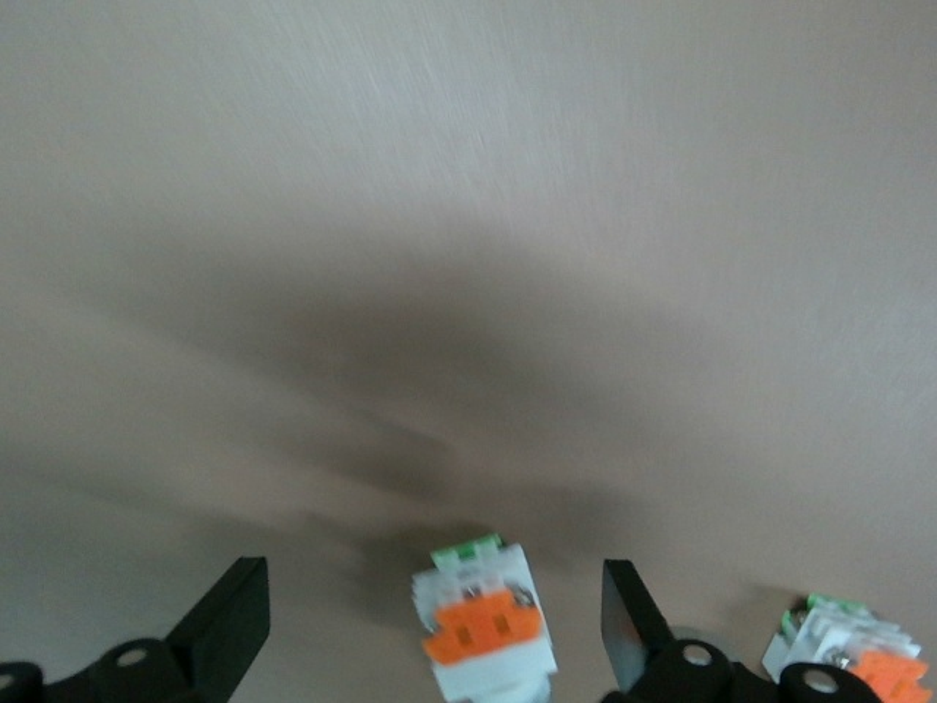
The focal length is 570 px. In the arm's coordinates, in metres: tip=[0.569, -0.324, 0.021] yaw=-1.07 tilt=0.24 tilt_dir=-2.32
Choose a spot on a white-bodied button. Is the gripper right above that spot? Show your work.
White-bodied button: at (483, 623)
Going straight down, the gripper lands at: (435, 518)
Error right in the picture: about 0.013 m
Error up in the picture: about -0.020 m
Picture right, in the arm's axes = (cos(yaw), sin(yaw)) = (cos(-1.07), sin(-1.07)) = (0.480, -0.877)
Picture up, in the arm's axes = (-sin(yaw), cos(yaw)) = (0.877, 0.480)
Move = error right * picture right + error up * picture up = 0.013 * (0.480, -0.877) + (-0.020) * (0.877, 0.480) = (-0.011, -0.021) m
Goal = tip + move = (0.569, -0.324) + (-0.011, -0.021) = (0.558, -0.345) m
Length of the move = sqrt((-0.011)^2 + (-0.021)^2) = 0.024 m
Lined up (within 0.02 m)? 0.024 >= 0.02, so no
